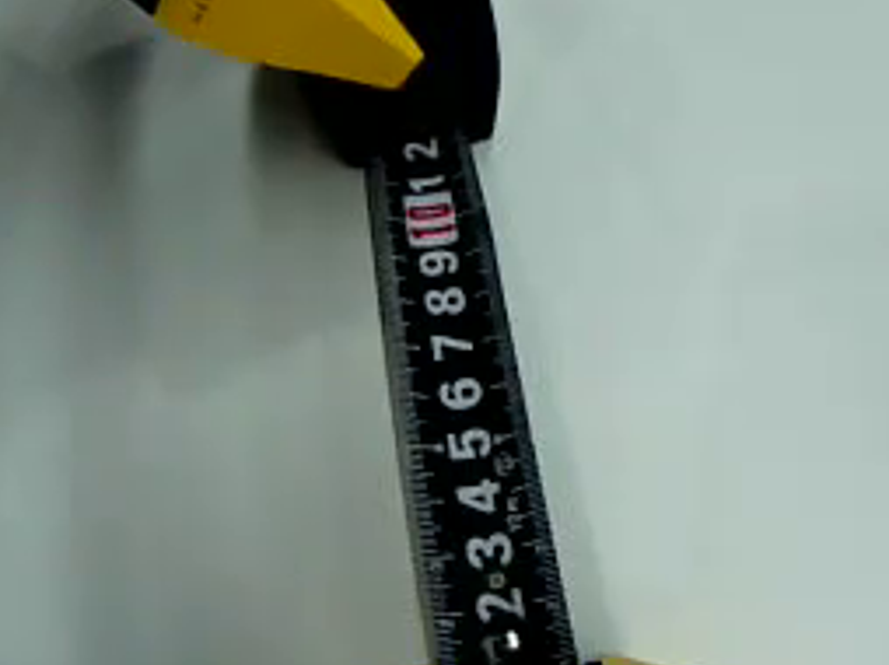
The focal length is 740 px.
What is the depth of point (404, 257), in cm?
14.3
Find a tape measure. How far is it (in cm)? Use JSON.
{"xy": [491, 589], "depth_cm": 11.5}
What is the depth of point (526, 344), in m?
0.152
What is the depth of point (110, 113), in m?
0.192
